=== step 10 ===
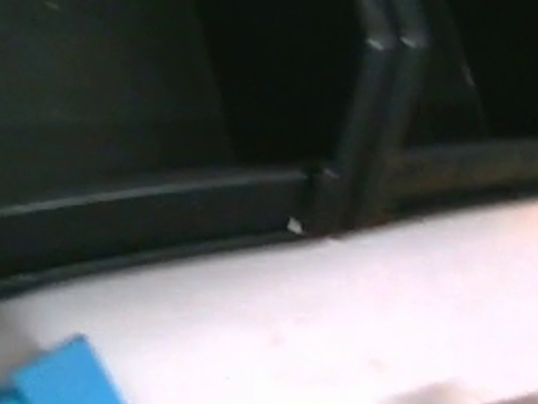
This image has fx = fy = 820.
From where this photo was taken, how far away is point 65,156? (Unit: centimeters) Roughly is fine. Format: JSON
{"answer_cm": 24}

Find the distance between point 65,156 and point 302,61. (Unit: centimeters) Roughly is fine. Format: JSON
{"answer_cm": 7}

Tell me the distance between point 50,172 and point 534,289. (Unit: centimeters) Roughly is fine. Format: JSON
{"answer_cm": 19}

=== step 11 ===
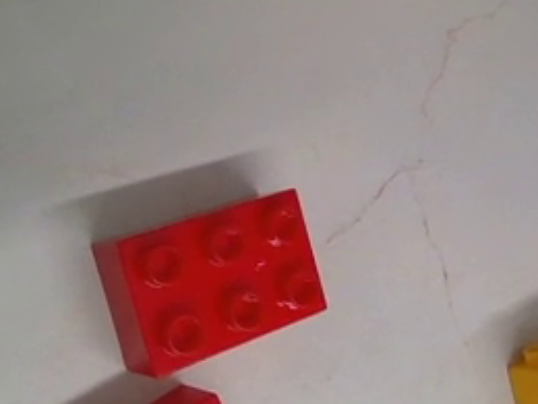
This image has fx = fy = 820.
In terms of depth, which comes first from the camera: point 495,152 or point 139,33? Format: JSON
{"answer": "point 139,33"}

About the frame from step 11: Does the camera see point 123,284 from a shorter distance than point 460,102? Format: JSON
{"answer": true}

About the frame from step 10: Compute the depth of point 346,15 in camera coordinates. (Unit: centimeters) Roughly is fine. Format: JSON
{"answer_cm": 21}

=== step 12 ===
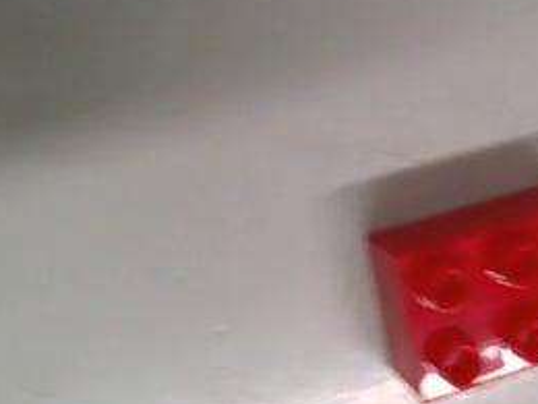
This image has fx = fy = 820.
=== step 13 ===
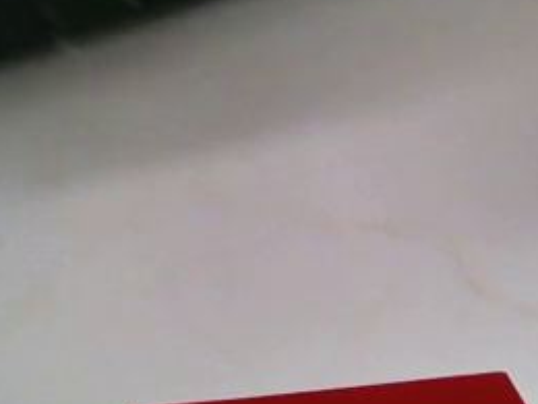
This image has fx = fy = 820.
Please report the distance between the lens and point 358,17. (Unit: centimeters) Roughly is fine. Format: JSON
{"answer_cm": 20}

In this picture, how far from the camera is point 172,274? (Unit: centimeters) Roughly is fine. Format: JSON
{"answer_cm": 20}

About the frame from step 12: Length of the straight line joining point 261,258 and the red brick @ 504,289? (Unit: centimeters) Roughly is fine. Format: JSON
{"answer_cm": 5}

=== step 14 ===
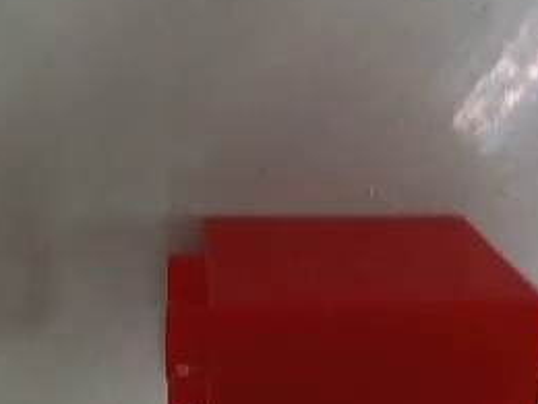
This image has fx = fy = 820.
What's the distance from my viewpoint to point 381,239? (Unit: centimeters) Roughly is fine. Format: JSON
{"answer_cm": 11}

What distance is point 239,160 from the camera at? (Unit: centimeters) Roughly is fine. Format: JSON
{"answer_cm": 11}

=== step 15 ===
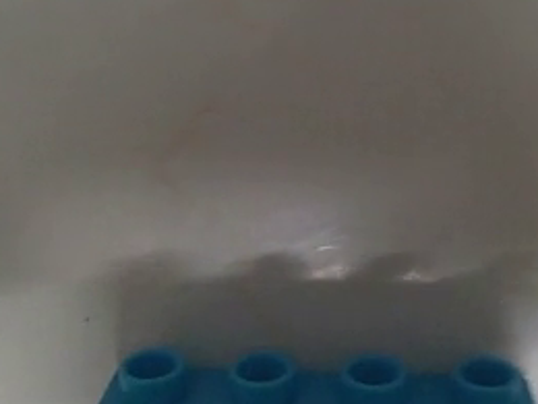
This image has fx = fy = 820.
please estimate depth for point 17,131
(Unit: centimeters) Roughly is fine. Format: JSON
{"answer_cm": 12}

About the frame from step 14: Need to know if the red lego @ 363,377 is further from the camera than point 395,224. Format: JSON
{"answer": false}

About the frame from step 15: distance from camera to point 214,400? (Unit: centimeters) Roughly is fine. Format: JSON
{"answer_cm": 12}

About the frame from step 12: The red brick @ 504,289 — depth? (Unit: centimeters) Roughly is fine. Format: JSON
{"answer_cm": 16}

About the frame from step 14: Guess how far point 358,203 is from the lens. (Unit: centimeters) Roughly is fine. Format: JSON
{"answer_cm": 12}

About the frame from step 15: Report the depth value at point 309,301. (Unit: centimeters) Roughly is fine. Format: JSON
{"answer_cm": 12}

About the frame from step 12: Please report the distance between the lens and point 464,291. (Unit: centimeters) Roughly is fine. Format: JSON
{"answer_cm": 16}

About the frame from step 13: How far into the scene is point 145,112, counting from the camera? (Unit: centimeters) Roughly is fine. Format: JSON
{"answer_cm": 20}

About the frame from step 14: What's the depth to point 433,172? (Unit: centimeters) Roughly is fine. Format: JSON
{"answer_cm": 12}

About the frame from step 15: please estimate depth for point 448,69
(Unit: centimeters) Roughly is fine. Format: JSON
{"answer_cm": 11}

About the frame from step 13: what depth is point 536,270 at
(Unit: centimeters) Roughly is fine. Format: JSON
{"answer_cm": 21}

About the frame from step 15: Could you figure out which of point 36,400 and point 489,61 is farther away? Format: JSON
{"answer": "point 36,400"}

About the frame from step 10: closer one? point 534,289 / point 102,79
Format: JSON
{"answer": "point 102,79"}

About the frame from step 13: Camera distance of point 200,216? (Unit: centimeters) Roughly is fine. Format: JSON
{"answer_cm": 20}

